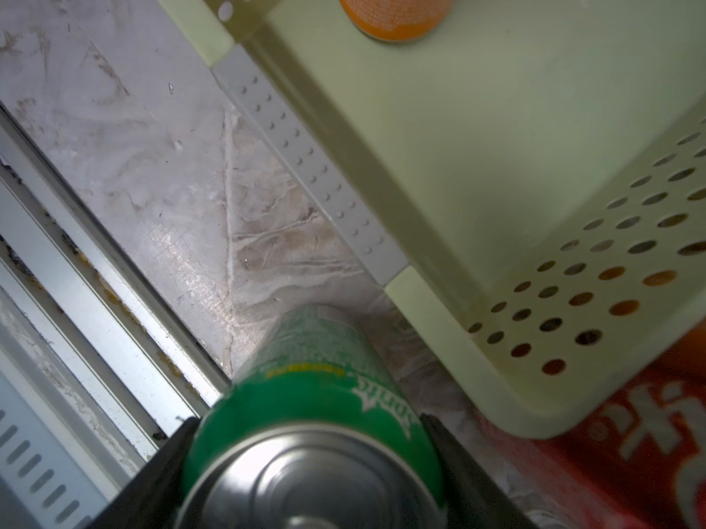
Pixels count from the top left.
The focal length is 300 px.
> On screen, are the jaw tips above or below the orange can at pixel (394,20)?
The jaw tips appear below the orange can at pixel (394,20) in the photo.
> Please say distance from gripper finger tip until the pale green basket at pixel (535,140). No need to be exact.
18 centimetres.
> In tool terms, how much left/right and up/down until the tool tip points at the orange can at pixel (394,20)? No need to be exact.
Just 4 centimetres right and 12 centimetres up.
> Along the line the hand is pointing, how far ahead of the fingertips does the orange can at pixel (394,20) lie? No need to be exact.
About 12 centimetres.
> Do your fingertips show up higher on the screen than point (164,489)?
Yes.
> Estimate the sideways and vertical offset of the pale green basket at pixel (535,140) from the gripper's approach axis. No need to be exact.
Go 12 centimetres right and 7 centimetres up.
